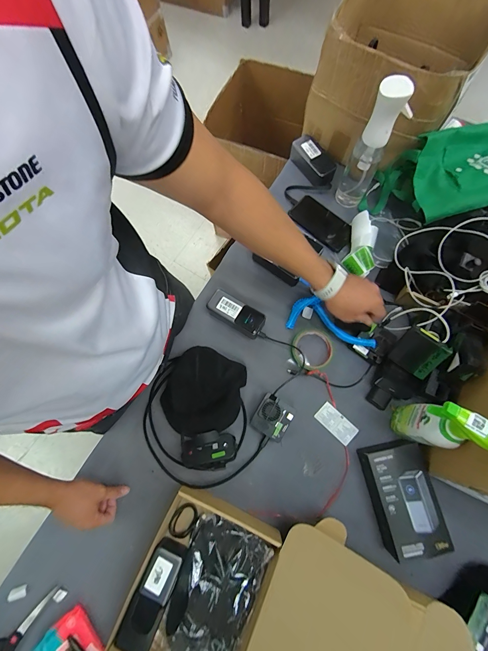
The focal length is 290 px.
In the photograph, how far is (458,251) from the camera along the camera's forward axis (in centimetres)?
60.5

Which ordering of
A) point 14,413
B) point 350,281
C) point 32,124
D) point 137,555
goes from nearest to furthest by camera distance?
point 32,124, point 14,413, point 350,281, point 137,555

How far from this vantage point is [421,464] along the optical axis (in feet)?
1.770

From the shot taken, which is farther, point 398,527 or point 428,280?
point 428,280

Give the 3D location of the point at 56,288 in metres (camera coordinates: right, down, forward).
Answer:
(-0.143, -0.028, 0.222)

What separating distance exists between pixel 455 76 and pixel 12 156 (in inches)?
26.62

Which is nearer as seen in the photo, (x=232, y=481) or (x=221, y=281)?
(x=232, y=481)

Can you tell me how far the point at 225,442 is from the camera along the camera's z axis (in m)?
0.577

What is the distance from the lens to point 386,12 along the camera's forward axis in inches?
26.30

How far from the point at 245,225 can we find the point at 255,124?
1116mm

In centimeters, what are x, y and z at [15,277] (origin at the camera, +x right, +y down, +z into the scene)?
(-15.4, -3.3, 19.5)

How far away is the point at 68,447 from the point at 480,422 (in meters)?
1.534

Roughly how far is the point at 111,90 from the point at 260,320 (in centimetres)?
48.5

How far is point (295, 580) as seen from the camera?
48.2 centimetres

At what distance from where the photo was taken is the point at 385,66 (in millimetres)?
521

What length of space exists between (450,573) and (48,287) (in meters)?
0.773

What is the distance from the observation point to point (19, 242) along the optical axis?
188 mm

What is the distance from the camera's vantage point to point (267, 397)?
1.941 ft

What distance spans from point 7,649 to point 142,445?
0.397m

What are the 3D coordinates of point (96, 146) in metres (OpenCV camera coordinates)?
(-0.102, -0.123, 0.201)

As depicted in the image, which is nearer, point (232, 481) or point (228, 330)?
point (232, 481)

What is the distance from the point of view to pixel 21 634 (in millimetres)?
524

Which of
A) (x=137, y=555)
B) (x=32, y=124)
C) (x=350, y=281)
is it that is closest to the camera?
(x=32, y=124)
